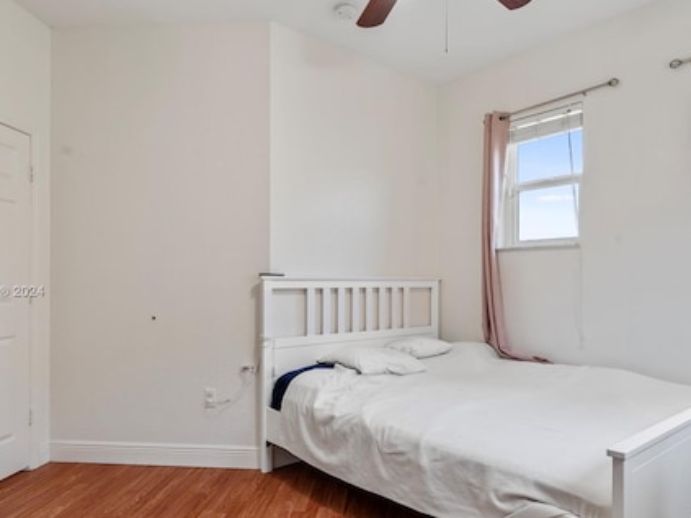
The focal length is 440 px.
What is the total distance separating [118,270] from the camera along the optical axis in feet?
9.54

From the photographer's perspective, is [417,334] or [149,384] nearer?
[149,384]

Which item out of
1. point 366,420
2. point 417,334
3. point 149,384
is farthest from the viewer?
point 417,334

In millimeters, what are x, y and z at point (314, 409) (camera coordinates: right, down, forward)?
(-161, 807, 2307)

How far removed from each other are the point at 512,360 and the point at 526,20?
2.25 metres

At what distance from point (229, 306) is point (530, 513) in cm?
208

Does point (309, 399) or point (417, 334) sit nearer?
point (309, 399)

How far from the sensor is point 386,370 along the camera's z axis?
2628 millimetres

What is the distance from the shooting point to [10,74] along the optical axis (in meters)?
2.77

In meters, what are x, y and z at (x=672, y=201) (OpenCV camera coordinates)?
(1.89, -0.32, 2.53)

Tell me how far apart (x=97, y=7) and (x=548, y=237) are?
326 centimetres

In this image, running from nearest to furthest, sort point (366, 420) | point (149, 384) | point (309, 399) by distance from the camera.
point (366, 420) → point (309, 399) → point (149, 384)

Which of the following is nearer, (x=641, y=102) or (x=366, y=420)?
(x=366, y=420)

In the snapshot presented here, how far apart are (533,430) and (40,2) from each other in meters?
3.54

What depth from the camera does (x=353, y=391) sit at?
237 cm

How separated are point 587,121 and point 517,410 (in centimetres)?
204

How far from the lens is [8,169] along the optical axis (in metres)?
2.72

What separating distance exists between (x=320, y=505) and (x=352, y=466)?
39 cm

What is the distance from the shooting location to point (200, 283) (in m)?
2.89

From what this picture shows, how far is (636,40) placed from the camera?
2.74 m

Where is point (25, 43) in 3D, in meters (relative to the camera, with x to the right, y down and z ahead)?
(-1.94, -1.30, 2.87)

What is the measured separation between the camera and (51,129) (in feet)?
9.87

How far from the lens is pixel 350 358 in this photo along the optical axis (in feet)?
8.78
